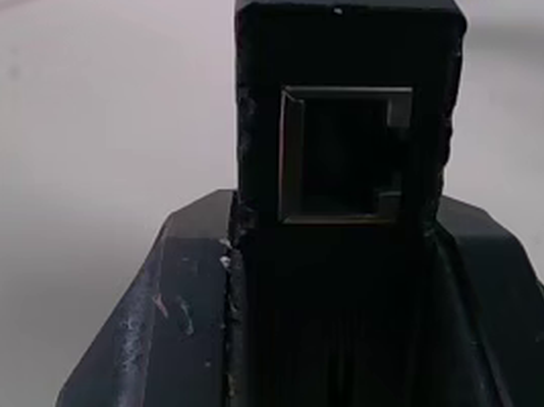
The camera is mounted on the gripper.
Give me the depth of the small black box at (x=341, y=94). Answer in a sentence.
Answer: The image puts the small black box at (x=341, y=94) at a depth of 74 millimetres.
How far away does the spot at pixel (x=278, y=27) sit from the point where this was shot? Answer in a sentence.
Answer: The spot at pixel (x=278, y=27) has a depth from the camera of 71 millimetres.
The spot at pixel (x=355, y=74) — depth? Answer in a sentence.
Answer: The image puts the spot at pixel (x=355, y=74) at a depth of 73 millimetres.
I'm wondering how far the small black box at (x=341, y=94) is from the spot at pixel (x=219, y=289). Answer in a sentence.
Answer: The segment joining the spot at pixel (x=219, y=289) and the small black box at (x=341, y=94) has a length of 21 millimetres.
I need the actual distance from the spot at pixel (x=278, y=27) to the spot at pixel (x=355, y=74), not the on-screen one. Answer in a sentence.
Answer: Between the spot at pixel (x=278, y=27) and the spot at pixel (x=355, y=74), the distance is 8 millimetres.
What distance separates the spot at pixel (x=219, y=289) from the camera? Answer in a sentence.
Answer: The range from the camera to the spot at pixel (x=219, y=289) is 73 millimetres.
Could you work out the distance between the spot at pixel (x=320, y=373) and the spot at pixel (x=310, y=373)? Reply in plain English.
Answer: Straight-line distance, the spot at pixel (x=320, y=373) to the spot at pixel (x=310, y=373): 1 millimetre.
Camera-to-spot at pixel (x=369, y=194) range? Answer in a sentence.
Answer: From the lens, the spot at pixel (x=369, y=194) is about 78 millimetres away.
